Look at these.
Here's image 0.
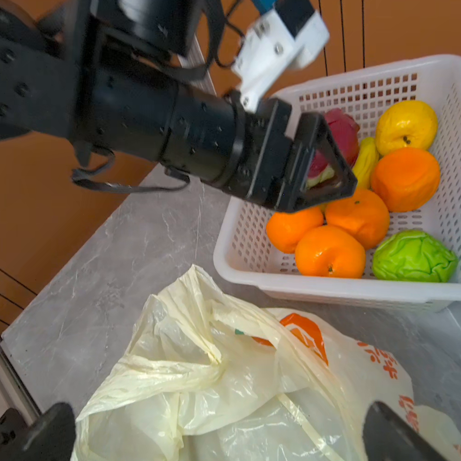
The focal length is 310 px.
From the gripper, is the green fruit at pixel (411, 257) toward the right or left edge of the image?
right

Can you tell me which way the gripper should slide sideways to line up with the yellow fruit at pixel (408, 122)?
right

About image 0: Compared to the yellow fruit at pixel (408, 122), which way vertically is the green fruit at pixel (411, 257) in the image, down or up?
down

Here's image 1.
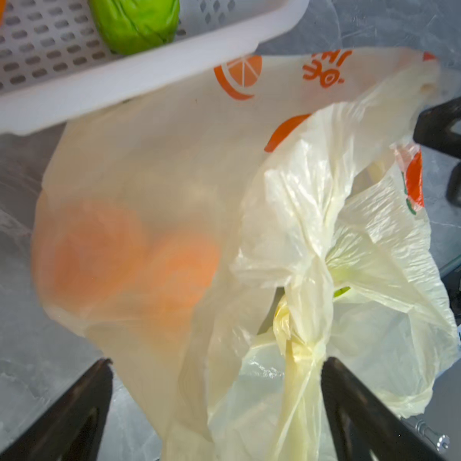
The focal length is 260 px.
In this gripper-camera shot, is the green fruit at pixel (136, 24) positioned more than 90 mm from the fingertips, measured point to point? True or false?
True

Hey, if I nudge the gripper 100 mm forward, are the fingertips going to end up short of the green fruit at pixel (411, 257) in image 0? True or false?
True

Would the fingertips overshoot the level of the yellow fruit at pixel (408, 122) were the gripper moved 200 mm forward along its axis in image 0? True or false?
False

